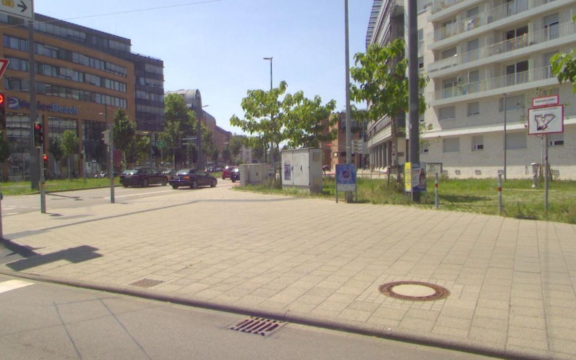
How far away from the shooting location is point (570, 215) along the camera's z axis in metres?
11.2

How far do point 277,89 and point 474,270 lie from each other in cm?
2225

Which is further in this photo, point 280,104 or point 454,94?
point 454,94

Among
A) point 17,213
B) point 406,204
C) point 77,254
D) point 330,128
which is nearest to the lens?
point 77,254

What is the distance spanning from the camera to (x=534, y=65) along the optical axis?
132ft

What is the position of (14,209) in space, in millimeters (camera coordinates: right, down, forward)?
(-11032, 1139, 18090)

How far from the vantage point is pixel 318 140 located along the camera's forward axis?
3552cm

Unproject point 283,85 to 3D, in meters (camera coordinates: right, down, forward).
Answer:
(-0.30, -5.17, 27.10)

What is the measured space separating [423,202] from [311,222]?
5.73 meters

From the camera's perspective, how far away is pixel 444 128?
49226 mm

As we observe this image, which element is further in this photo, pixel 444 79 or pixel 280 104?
pixel 444 79

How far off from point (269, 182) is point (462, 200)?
43.6 ft

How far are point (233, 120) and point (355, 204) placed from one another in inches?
500

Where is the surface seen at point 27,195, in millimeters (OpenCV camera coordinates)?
(-14685, 872, 25366)

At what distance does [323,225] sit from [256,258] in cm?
372

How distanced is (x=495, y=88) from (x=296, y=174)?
29808mm

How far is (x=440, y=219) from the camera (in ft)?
37.6

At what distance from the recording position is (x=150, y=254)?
803 cm

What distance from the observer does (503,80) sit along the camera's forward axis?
43.6 m

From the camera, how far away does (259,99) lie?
26473 millimetres

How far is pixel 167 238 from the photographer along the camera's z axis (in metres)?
9.50

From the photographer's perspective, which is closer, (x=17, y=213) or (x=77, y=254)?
(x=77, y=254)

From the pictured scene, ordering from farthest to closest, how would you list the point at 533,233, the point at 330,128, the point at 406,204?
the point at 330,128 → the point at 406,204 → the point at 533,233
